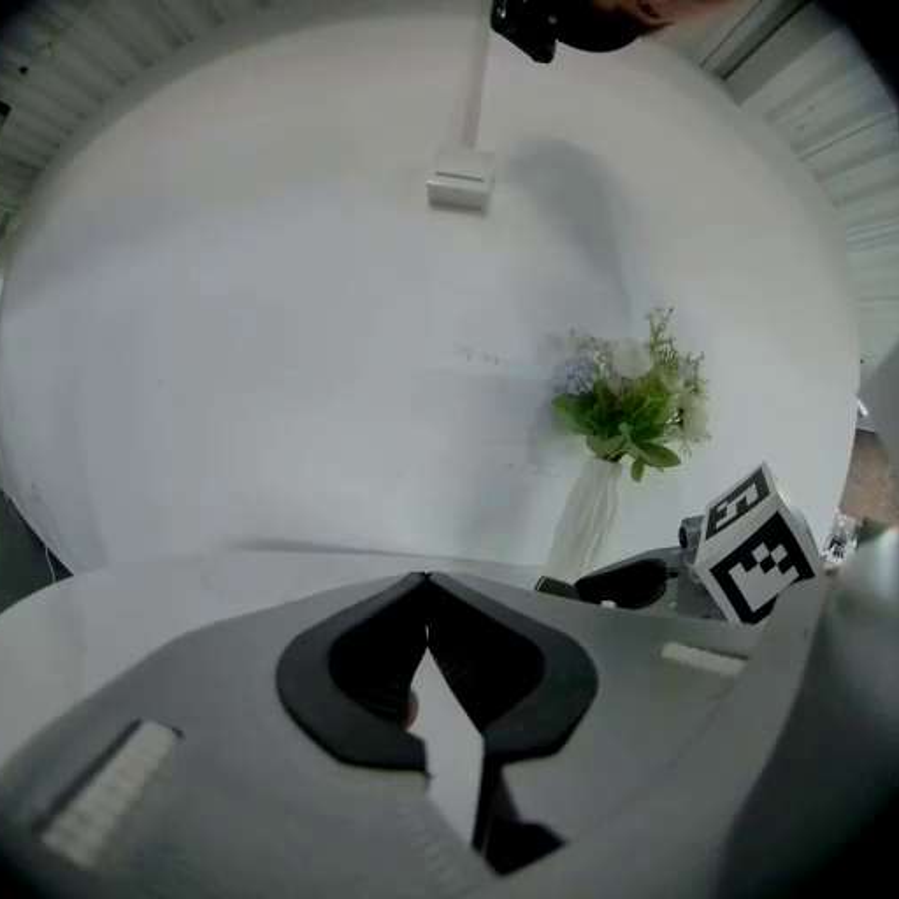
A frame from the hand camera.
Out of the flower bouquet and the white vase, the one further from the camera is the white vase.
